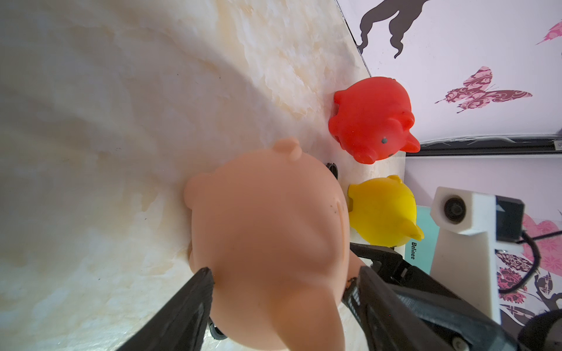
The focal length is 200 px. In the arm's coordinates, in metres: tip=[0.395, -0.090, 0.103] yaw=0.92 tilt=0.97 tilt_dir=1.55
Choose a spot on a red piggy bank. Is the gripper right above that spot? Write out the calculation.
Red piggy bank: pixel (370, 118)
Spot straight below the gripper: (197, 241)
Error right in the image ≈ 0.195 m
Error up in the image ≈ 0.116 m
Image right, in the arm's axes = (cos(yaw), sin(yaw)) = (cos(0.92), sin(0.92)) = (0.606, 0.796)
Image up, in the arm's axes = (-sin(yaw), cos(yaw)) = (-0.796, 0.606)
Move = error right * image right + error up * image up = 0.195 * (0.606, 0.796) + 0.116 * (-0.796, 0.606) = (0.026, 0.226) m
Goal = tip + move = (0.395, -0.090) + (0.026, 0.226) = (0.421, 0.136) m
Length of the move = sqrt(0.026^2 + 0.226^2) = 0.227 m
Lined up (within 0.02 m)? 0.227 >= 0.02, so no
